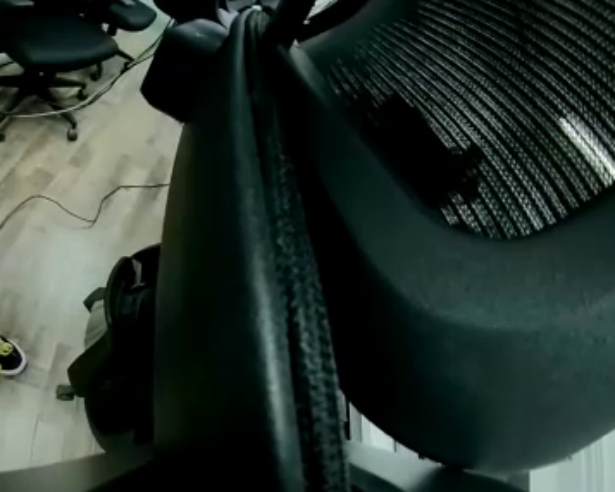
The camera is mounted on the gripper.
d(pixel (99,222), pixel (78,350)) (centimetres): 56
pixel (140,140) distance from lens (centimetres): 131
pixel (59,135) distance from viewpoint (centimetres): 90
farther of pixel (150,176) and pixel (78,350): pixel (150,176)
